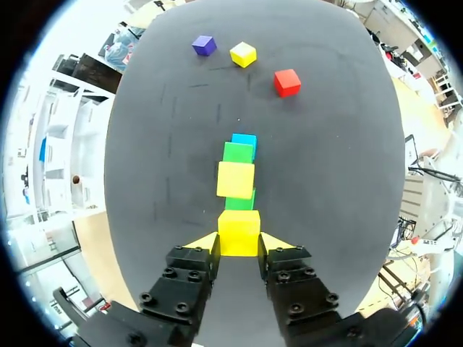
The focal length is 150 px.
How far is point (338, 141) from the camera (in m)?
0.19
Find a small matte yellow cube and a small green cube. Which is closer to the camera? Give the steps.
Small matte yellow cube: at (235, 176), depth ≈ 13.0 cm
Small green cube: at (235, 152), depth ≈ 15.8 cm
Comparison: 13.0 < 15.8
Answer: small matte yellow cube
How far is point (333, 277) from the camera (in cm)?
20.0
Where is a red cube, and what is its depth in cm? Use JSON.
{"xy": [286, 81], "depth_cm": 17.2}
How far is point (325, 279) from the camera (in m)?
0.20
